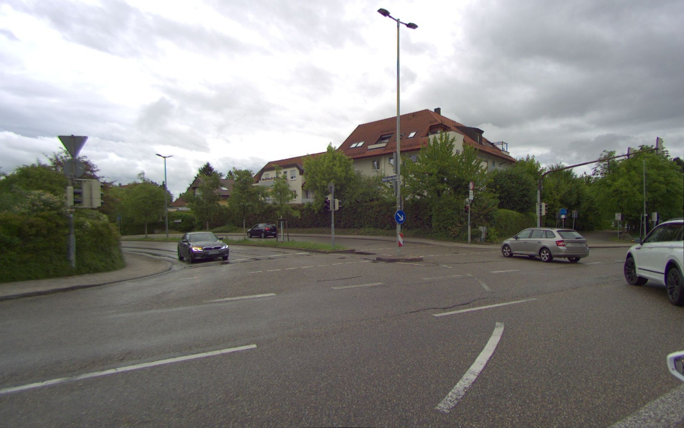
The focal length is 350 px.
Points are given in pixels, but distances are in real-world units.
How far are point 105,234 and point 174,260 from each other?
145 inches

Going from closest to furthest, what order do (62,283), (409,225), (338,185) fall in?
(62,283)
(409,225)
(338,185)

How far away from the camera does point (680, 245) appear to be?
655 centimetres

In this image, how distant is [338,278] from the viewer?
9663mm

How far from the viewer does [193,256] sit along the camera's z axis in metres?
16.9

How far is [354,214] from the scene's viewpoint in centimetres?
3555

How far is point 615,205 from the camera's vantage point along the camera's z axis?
128 feet

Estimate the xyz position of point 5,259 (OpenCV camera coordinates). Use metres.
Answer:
(-9.07, 1.11, 9.38)

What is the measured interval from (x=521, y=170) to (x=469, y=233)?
14.8 metres

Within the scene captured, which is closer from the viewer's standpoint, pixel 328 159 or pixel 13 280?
pixel 13 280

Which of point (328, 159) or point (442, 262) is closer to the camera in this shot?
point (442, 262)

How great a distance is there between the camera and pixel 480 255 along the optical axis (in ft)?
53.3

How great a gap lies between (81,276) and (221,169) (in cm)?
2402

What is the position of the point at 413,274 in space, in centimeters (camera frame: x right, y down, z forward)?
(200, 162, 1024)

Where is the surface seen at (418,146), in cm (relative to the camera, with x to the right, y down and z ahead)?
(779, -713, 3716)

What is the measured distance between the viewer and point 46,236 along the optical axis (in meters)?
10.5

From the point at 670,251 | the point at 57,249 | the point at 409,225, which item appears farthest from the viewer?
the point at 409,225

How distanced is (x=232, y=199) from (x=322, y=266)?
736 inches

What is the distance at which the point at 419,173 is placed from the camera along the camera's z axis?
31.2 m

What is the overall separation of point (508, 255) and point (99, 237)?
58.0 feet

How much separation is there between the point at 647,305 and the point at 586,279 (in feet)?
10.4

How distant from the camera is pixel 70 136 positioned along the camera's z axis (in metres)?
11.3

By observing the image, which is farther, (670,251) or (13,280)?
(13,280)
